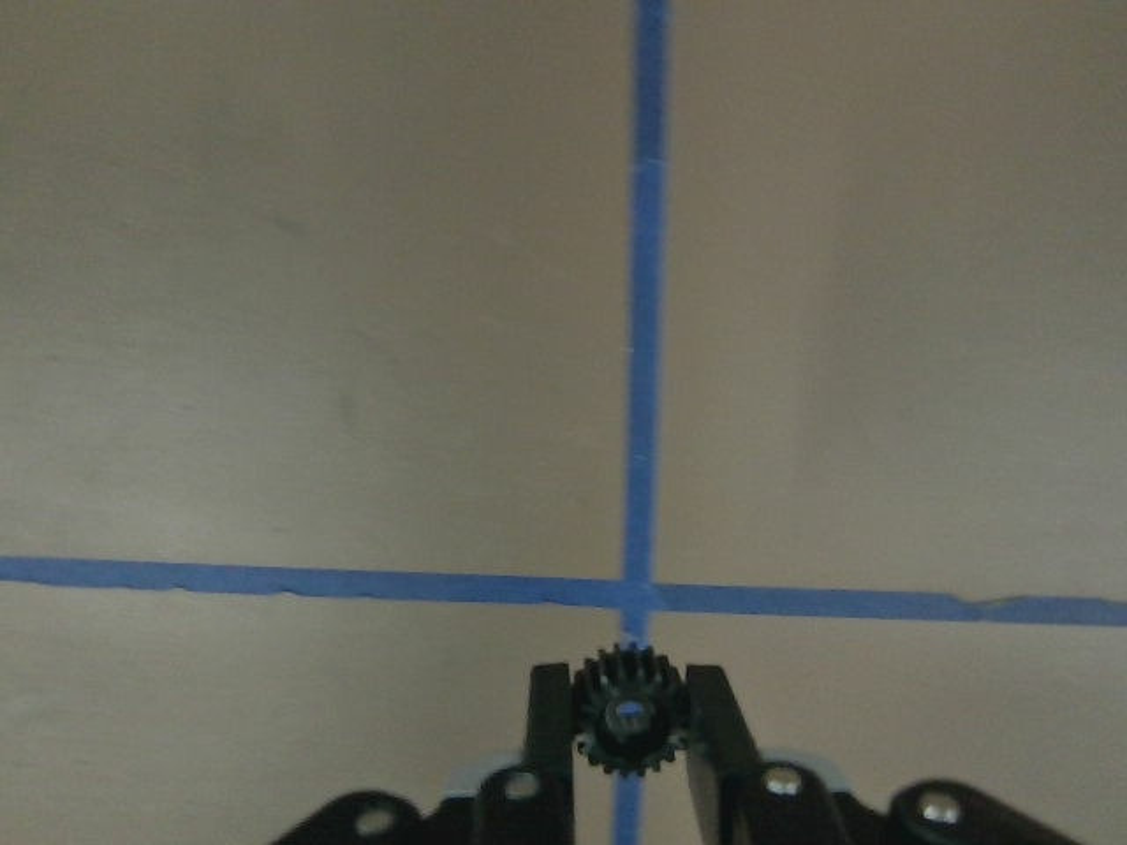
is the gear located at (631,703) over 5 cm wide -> No.
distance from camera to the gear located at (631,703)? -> 0.144 m.
